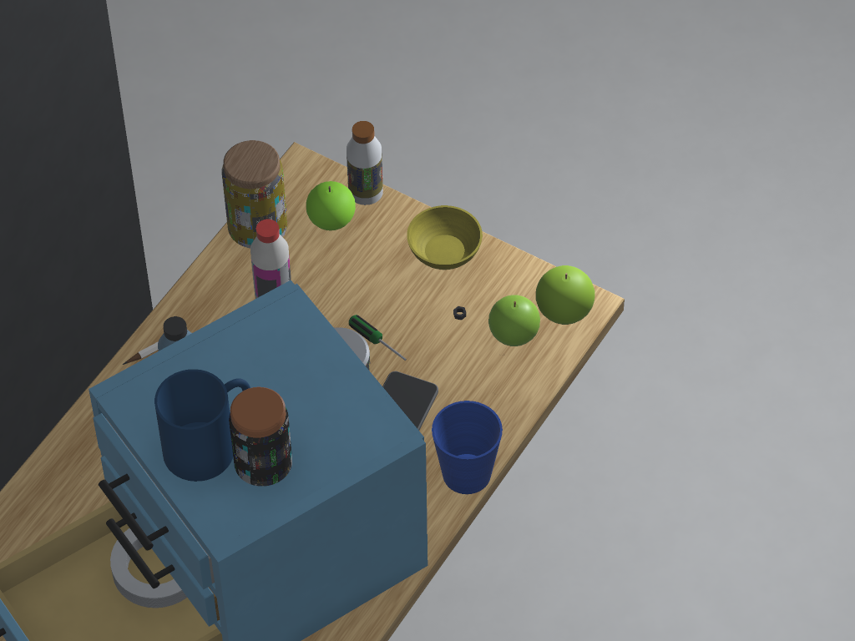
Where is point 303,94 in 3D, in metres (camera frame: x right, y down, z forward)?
(-0.227, -0.413, 4.921)

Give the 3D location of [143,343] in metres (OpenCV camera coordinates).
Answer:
(-0.379, 0.031, 3.593)

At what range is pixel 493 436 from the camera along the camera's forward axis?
11.229 feet

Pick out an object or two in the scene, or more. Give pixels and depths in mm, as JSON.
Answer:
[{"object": "bowl", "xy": [444, 237], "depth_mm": 3691}, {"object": "screwdriver", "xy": [369, 332], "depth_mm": 3578}]

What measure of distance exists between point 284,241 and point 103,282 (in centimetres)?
73.3

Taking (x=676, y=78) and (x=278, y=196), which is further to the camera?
(x=676, y=78)

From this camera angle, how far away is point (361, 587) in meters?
3.317

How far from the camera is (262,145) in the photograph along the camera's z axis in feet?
11.838

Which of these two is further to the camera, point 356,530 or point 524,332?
point 524,332

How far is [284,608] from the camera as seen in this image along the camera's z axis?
323.8 centimetres

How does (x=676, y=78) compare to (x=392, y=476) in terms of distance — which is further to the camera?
(x=676, y=78)

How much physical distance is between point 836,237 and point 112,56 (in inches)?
56.68

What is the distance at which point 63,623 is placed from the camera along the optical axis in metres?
3.316

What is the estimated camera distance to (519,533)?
4357 mm

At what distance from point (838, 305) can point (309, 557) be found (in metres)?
1.697

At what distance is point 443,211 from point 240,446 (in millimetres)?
722

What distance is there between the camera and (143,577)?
11.006 feet

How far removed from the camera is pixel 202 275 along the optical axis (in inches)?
144.13
